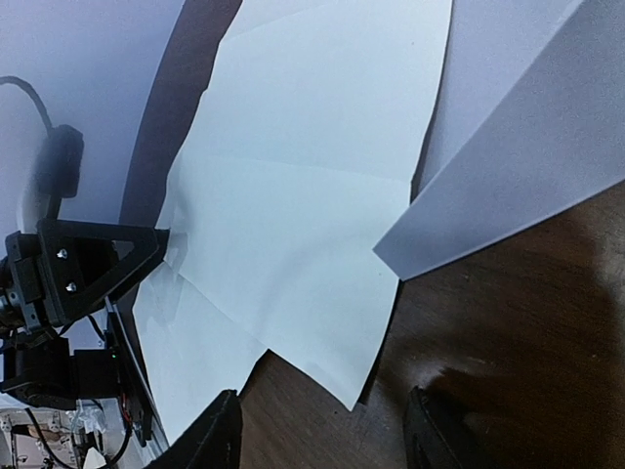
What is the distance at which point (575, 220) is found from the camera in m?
0.068

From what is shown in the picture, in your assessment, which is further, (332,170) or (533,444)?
(332,170)

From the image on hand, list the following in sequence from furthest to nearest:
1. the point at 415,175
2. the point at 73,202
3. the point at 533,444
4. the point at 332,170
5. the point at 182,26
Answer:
the point at 73,202
the point at 182,26
the point at 332,170
the point at 415,175
the point at 533,444

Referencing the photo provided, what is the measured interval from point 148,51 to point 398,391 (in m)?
0.525

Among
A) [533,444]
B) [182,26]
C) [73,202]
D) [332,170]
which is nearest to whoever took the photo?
[533,444]

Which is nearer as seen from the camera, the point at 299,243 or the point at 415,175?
the point at 415,175

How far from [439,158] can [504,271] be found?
1.57 inches

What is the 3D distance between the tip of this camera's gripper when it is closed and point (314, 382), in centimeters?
3.4

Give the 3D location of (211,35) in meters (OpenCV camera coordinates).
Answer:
(-0.097, -0.179, 0.256)

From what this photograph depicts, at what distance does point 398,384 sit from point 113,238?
0.175 meters

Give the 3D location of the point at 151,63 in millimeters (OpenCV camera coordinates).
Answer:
(-248, -252, 410)

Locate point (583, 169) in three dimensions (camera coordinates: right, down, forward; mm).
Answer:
(67, -16, 64)

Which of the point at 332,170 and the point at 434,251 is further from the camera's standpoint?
the point at 332,170

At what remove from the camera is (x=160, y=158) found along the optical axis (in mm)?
300

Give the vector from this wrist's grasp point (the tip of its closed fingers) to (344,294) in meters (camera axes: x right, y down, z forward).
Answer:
(0.008, -0.032, 0.027)

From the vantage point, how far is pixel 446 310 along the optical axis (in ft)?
0.301

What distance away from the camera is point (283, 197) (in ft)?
0.484

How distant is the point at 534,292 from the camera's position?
0.074 metres

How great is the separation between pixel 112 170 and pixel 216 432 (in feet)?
1.554

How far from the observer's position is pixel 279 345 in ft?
0.463

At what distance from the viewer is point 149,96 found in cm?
38.9

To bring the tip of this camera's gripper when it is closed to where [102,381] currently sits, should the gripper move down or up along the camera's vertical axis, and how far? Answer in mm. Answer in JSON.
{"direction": "down", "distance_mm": 117}

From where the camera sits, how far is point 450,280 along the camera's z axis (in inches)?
3.63

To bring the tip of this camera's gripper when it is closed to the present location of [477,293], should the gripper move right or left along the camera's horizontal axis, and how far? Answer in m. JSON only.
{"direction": "right", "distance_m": 0.044}

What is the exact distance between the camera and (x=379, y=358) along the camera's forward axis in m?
0.106

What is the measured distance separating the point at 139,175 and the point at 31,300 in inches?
9.54
